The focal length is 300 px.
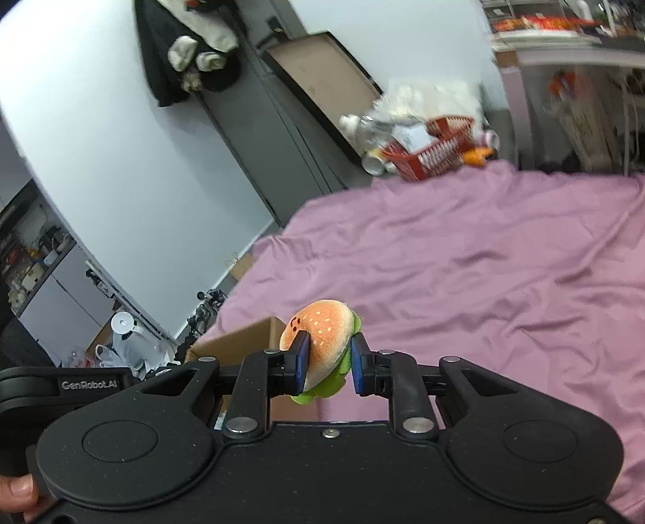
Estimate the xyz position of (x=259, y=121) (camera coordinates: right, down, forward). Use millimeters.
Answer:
(-336, -683, 1289)

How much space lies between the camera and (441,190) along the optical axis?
502 millimetres

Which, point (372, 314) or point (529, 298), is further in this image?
point (372, 314)

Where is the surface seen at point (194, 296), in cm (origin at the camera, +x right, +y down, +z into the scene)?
(-69.1, 15.7, 141.4)

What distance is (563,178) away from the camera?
36.3 centimetres

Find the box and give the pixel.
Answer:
[242,343]

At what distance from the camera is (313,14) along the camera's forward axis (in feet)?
2.579

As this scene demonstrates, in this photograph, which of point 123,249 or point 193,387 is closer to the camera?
point 193,387

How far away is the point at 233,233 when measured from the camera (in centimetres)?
158.3

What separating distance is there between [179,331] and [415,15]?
1.637 m

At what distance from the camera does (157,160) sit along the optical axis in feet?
3.975

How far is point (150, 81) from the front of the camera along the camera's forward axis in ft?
3.285

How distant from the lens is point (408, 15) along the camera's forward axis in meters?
0.666

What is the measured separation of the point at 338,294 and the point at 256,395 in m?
0.379

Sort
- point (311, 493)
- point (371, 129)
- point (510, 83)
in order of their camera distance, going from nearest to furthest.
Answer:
point (311, 493)
point (510, 83)
point (371, 129)

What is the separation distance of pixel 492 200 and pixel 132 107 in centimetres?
149.6

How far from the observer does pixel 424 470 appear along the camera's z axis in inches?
1.68

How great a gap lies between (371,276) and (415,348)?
0.472ft

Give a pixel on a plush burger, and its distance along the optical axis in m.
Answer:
(321, 343), 0.133 m
